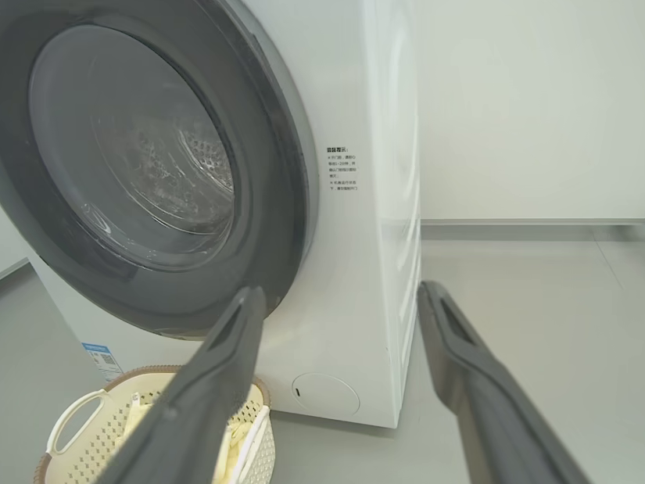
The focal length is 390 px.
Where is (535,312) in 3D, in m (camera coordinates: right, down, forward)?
(0.443, 0.146, 0.788)

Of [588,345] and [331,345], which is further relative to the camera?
[588,345]

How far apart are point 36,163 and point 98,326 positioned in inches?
11.34

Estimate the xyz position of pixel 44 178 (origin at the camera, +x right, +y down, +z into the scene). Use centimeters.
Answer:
(-36.9, -8.4, 52.9)

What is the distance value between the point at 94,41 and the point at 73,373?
2.376ft

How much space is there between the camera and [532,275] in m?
0.899

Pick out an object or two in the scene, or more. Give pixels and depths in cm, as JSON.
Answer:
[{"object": "basket", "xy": [77, 450], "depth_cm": 54.6}]

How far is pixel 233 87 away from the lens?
1.143 ft

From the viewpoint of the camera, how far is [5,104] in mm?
474

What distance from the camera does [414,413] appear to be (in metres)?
0.631

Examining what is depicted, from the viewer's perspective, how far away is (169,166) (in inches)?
20.68

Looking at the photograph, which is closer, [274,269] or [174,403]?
[174,403]

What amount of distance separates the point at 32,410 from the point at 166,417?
37.04 inches

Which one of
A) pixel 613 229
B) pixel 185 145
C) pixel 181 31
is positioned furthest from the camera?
pixel 613 229

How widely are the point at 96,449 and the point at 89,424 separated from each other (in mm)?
38

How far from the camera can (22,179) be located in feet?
1.715

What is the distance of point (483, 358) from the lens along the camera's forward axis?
0.083 metres

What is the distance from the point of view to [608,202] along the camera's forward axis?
92.0 centimetres
